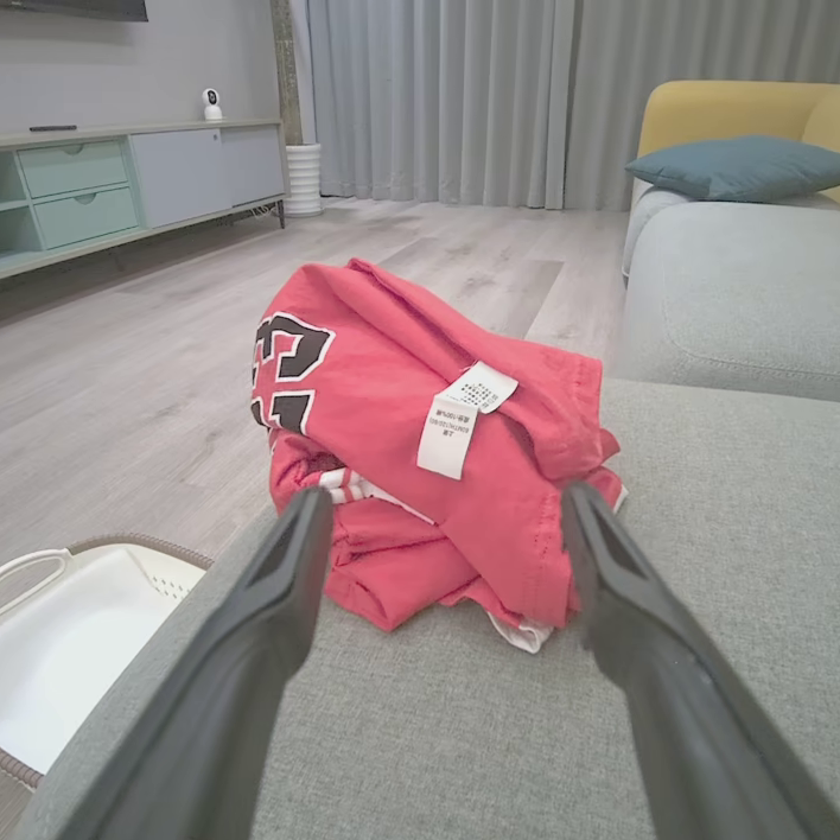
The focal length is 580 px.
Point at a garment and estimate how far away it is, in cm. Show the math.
Location: (443, 450)
Edge pixels: (356, 612), (477, 326)
Size in the image = √((477 − 356)² + (612 − 326)²) = 311 px
Actual size ≈ 14.9 cm
Distance from the camera = focal length × actual size / size in the image = 580 × 14.9 / 311 = 27.8 cm
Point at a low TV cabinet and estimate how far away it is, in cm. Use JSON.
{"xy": [5, 215], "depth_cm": 172.8}
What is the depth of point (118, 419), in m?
1.211
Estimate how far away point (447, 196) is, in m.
3.759
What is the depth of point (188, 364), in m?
1.454
